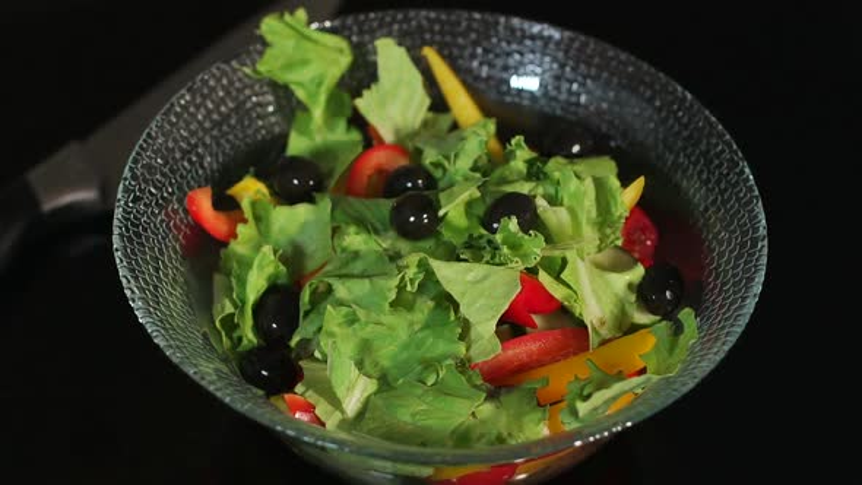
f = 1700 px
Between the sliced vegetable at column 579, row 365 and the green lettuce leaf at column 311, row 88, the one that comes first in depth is the sliced vegetable.
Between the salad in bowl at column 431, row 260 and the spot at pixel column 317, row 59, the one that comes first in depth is the salad in bowl at column 431, row 260.
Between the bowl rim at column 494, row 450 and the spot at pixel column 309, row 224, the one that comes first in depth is the bowl rim at column 494, row 450.
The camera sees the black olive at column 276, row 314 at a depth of 59.7 cm.
